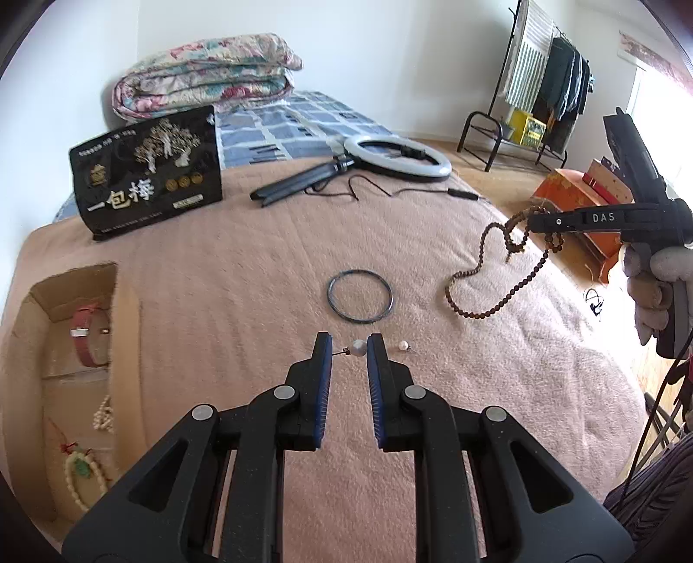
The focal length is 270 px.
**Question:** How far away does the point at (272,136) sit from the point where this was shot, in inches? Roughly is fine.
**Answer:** 25 inches

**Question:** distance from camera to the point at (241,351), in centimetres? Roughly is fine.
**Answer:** 22 centimetres

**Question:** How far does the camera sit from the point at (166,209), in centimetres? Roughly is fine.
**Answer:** 32 centimetres

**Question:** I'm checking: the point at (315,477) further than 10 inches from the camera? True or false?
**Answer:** False

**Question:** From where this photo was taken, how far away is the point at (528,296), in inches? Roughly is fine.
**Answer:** 13 inches

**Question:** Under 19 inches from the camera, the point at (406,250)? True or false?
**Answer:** True

